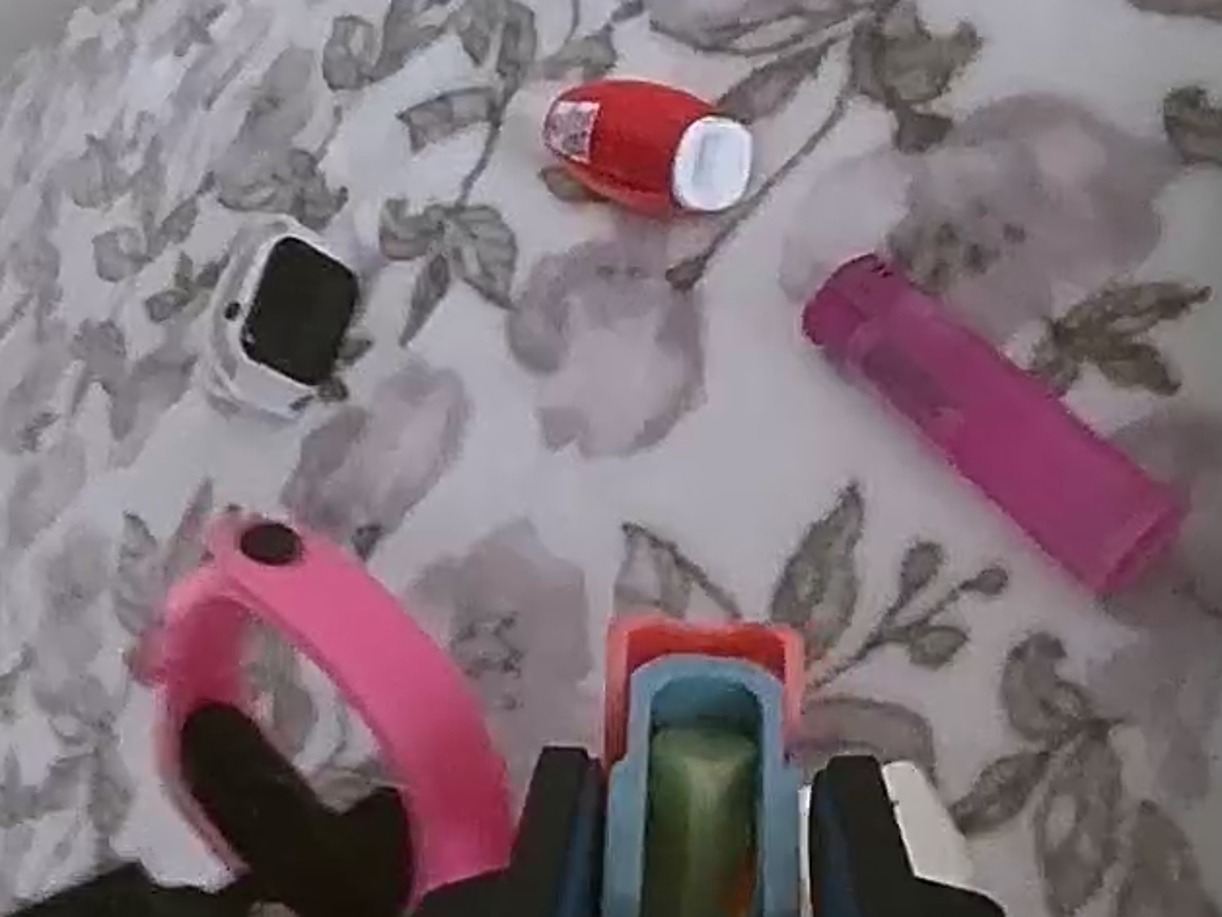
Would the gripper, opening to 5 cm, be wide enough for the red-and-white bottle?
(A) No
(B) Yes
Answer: B
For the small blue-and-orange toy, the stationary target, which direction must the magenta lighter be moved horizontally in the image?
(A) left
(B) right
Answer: A
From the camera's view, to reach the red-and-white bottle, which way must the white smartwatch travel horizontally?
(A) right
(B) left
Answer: A
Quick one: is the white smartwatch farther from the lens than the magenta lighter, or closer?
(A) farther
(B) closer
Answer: A
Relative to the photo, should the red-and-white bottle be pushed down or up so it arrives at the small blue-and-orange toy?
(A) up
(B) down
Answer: B
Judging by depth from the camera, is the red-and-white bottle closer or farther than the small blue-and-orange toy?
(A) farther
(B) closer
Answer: A
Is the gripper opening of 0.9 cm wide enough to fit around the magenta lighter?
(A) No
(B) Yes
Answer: A
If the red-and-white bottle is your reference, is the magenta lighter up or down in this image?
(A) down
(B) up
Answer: A
